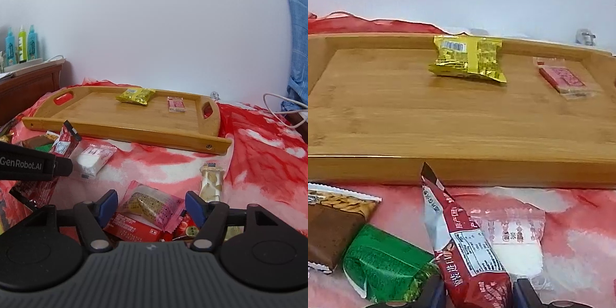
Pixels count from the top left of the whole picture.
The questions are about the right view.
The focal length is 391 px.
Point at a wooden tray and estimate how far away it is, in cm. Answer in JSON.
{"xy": [464, 171], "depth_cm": 24.7}
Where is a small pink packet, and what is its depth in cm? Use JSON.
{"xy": [565, 79], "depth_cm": 38.8}
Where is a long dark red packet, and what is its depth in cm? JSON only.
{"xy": [469, 250], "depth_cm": 16.1}
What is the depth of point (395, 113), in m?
0.31
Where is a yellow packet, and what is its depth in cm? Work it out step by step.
Pixel: (469, 59)
Endpoints: (437, 52), (499, 62)
Size in pixels = √((499 − 437)² + (62 − 52)²) = 63 px
Physical size ≈ 6.3 cm
Distance from the camera = focal length × physical size ÷ size in pixels = 391 × 6.3 ÷ 63 = 39.1 cm
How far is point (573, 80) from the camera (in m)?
0.39
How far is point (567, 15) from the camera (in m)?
0.64
